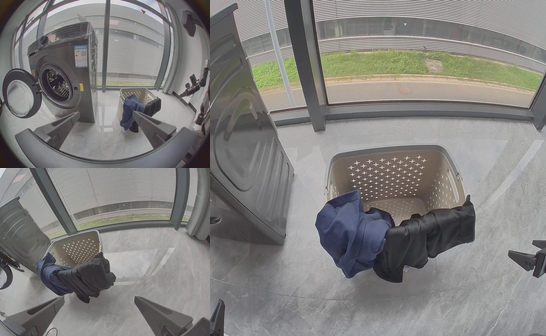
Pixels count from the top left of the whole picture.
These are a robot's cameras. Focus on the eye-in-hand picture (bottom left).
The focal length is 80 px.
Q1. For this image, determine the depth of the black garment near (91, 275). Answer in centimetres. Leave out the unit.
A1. 30.0

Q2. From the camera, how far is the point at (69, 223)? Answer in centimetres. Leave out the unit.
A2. 94.5

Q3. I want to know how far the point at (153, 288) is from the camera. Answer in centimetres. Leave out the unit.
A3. 47.5

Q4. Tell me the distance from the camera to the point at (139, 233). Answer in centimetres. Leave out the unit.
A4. 89.5

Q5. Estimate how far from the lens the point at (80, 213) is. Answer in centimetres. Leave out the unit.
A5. 92.3

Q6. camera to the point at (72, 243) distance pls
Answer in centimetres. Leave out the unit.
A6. 51.8

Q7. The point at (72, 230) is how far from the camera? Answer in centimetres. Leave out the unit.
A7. 100.3

